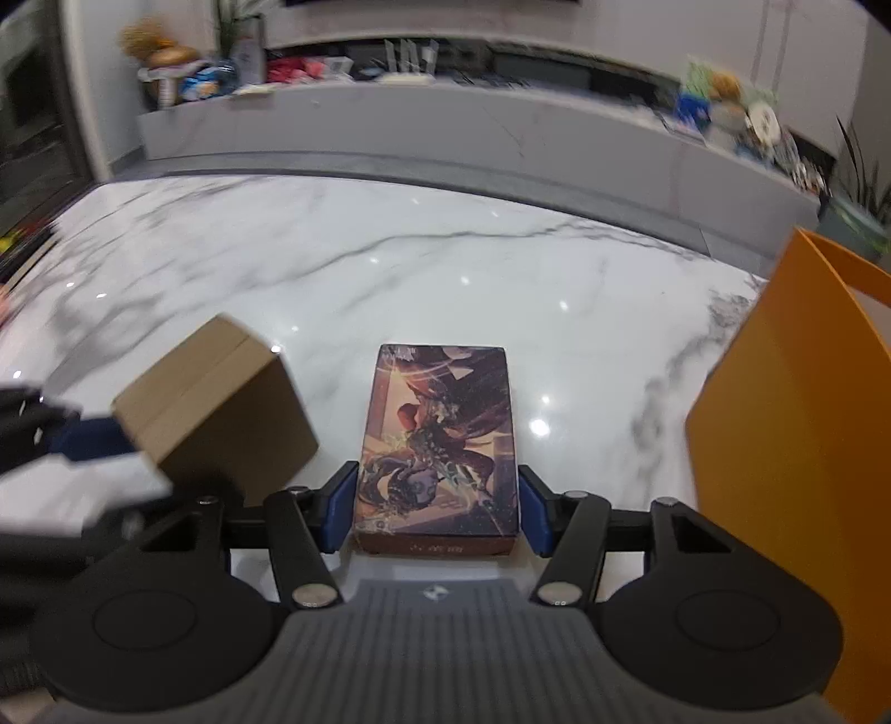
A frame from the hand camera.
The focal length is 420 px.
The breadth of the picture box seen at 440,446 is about 5.1 cm.
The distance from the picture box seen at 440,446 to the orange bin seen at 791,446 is 11.7 cm.
